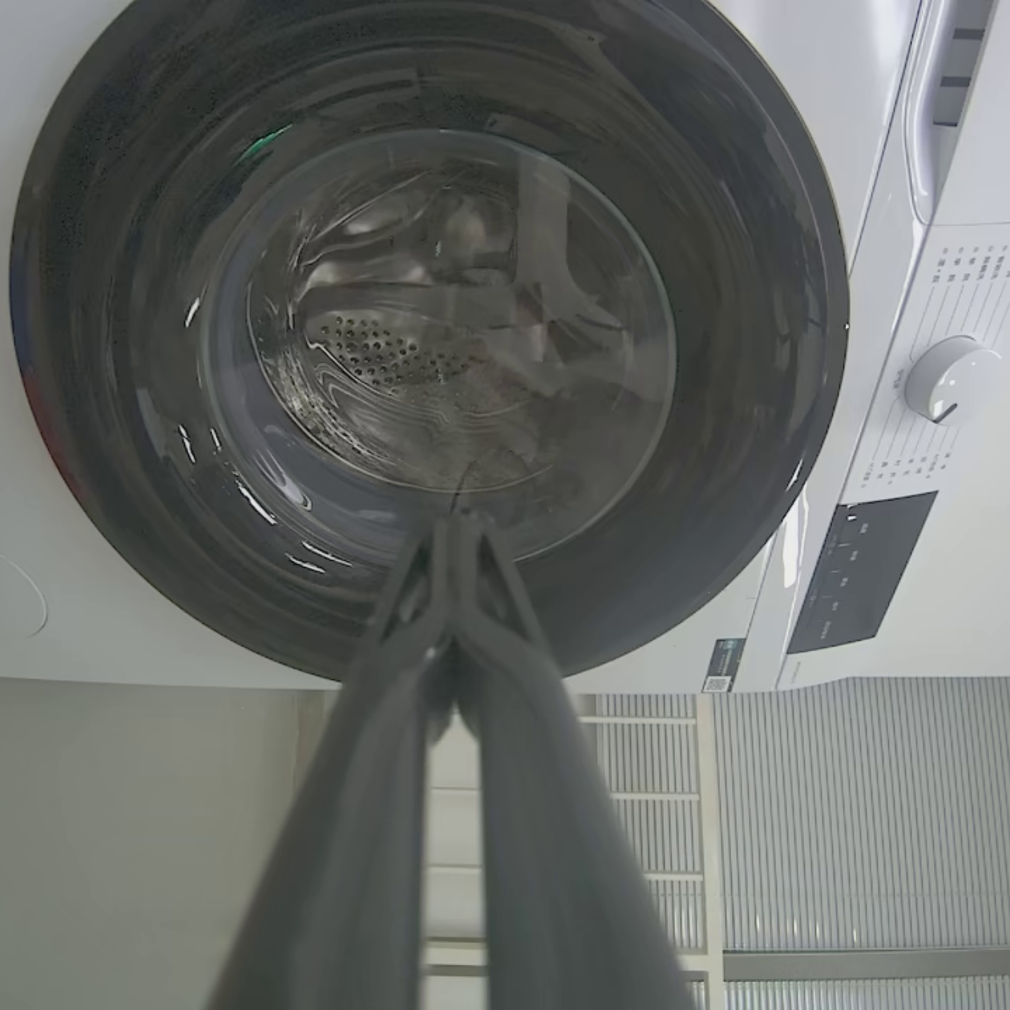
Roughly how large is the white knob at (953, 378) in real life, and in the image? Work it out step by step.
True size ≈ 5.6 cm
Edge pixels: (929, 420), (975, 341)
Apparent size = √((975 - 929)² + (420 - 341)²) = 91 px
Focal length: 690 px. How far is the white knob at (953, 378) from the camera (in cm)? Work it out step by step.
Depth = focal length · true size / apparent size = 690 · 5.6 / 91 = 42.5 cm
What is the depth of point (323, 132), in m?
0.37
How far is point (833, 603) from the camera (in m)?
0.56
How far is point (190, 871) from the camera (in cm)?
111.6
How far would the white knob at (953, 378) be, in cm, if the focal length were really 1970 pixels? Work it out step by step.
Depth = focal length · true size / apparent size = 1970 · 5.6 / 91 = 121.2 cm
